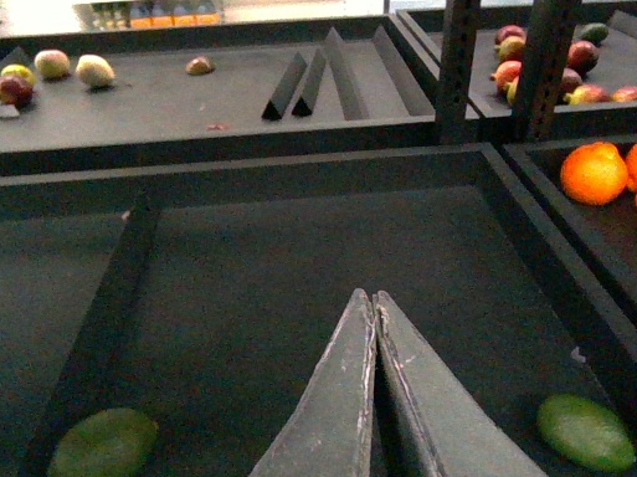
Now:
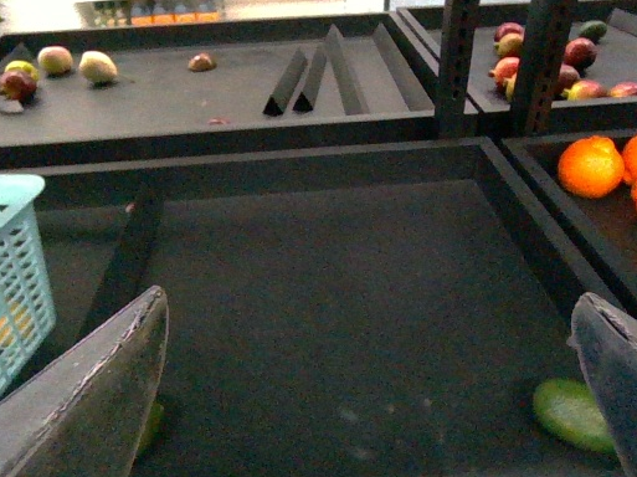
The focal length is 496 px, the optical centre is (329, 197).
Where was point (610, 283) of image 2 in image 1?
[615, 294]
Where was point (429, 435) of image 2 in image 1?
hidden
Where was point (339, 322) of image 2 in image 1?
hidden
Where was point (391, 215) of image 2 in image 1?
[391, 222]
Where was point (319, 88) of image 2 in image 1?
[318, 92]
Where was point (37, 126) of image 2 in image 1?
[33, 131]
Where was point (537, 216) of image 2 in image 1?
[540, 225]
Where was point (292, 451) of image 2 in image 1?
hidden
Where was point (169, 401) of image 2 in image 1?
[163, 419]
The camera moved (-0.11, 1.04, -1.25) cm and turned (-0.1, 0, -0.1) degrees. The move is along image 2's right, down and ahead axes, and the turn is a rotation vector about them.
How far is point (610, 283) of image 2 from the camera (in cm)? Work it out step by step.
Match in image 1: (615, 294)
Lens distortion: small
With the camera's turn undone = (615, 294) rotated by (0.1, 0, 0.1) degrees = (615, 294)
Disparity in y = 294 - 283 = 11 px
Pixels from centre = 294 - 197 = 97 px
Depth = (focal length * move down - pixels from centre * move ahead) / disparity = (496 * 1.04 - 97 * (-1.25)) / 11 = (515.84 - (-121.25)) / 11 = 637.09 / 11 = 57.9 cm
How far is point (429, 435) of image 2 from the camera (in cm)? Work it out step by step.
Match in image 1: hidden, so can't triangulate
Estimated depth: about 49.3 cm
